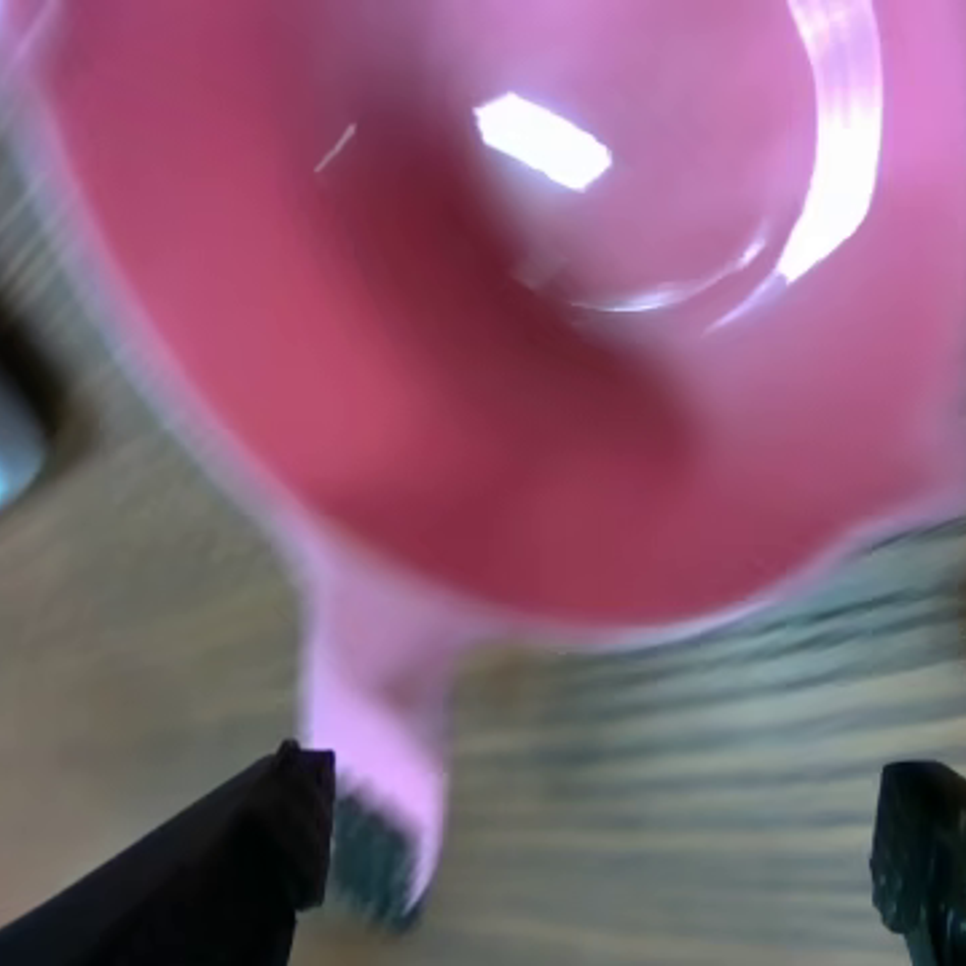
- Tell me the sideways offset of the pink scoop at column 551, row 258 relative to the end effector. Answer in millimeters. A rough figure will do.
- 6 mm left or so.
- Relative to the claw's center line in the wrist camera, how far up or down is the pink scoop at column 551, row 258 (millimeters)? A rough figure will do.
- Should be 54 mm up.
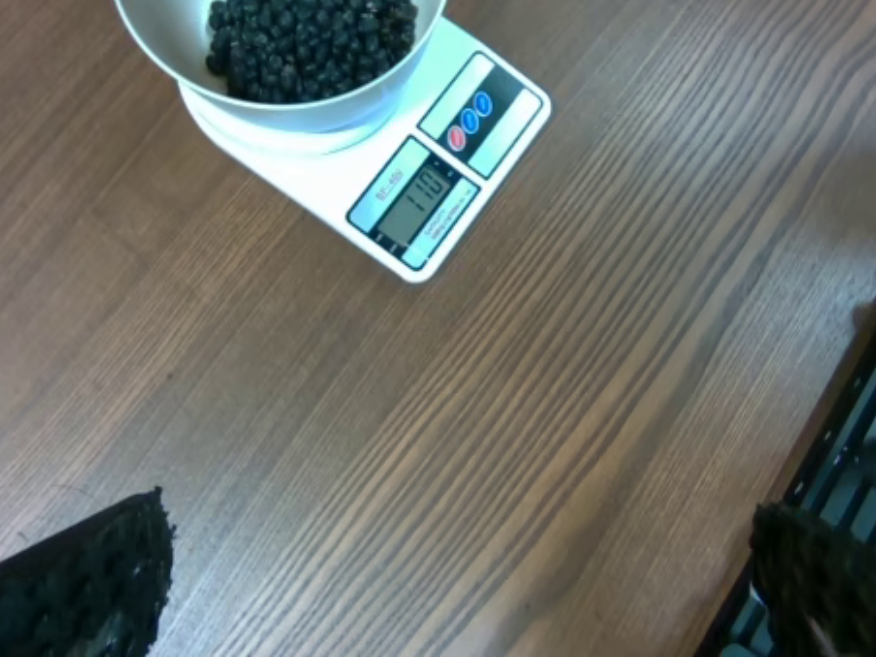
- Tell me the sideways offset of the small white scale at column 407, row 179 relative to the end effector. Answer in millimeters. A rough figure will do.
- 42 mm left or so.
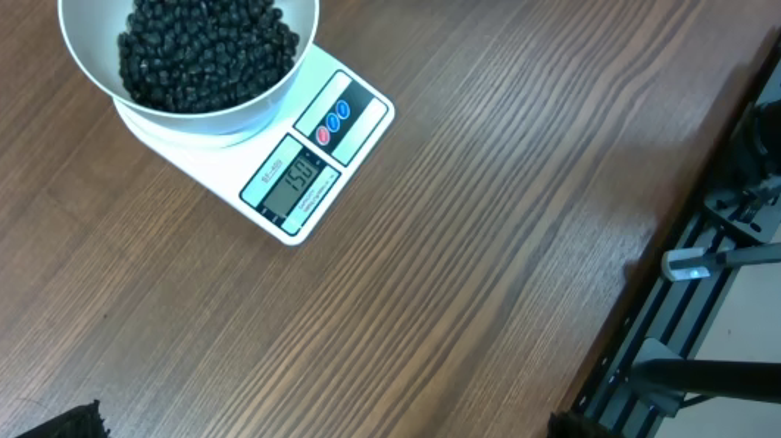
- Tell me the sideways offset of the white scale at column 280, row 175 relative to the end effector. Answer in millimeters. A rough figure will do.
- 46 mm left or so.
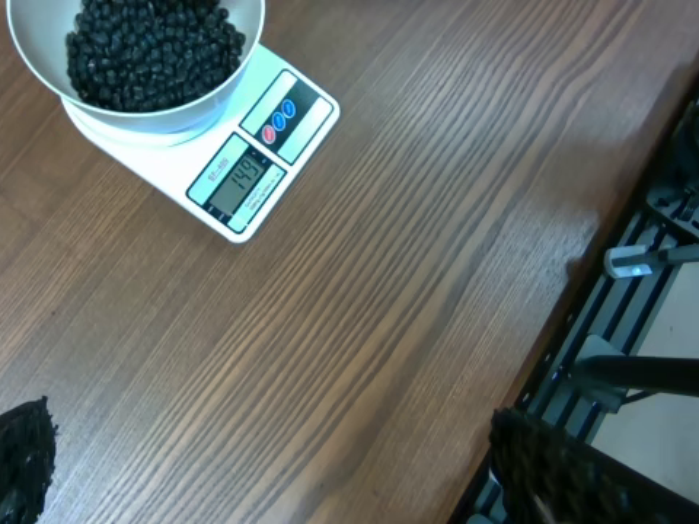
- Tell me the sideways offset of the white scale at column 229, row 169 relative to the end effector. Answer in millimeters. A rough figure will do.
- 44 mm left or so.
